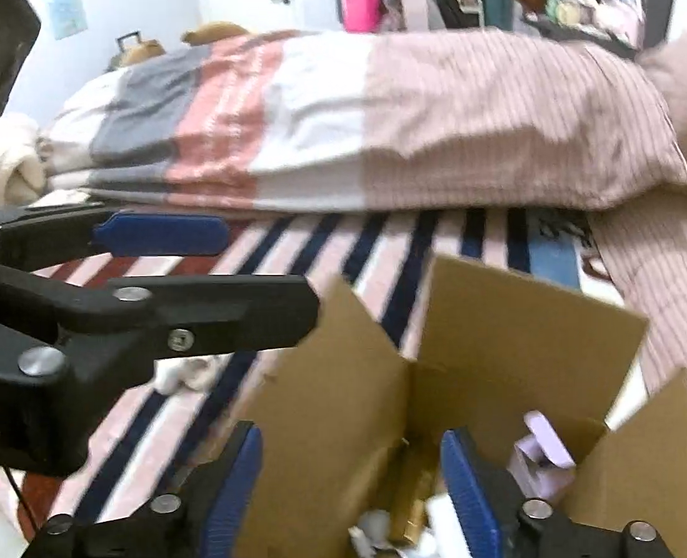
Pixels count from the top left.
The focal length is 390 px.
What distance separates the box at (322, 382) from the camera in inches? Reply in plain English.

The box at (322, 382) sits about 7.1 inches away.

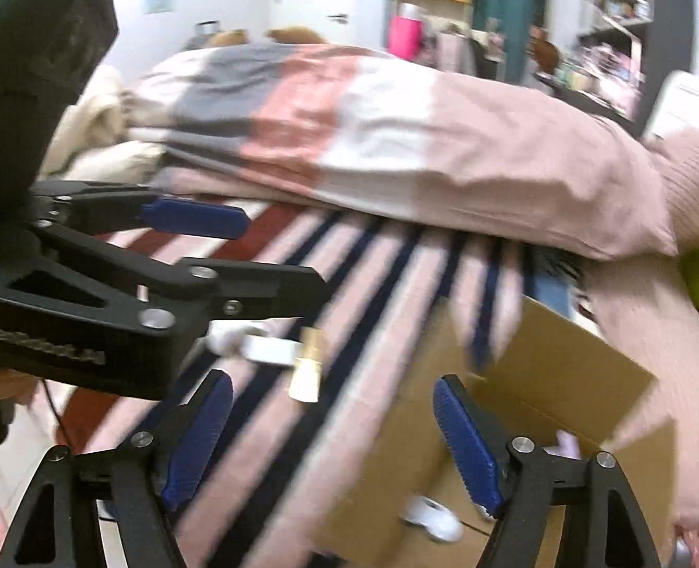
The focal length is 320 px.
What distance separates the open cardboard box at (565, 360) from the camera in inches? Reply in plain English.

The open cardboard box at (565, 360) sits about 7.0 inches away.

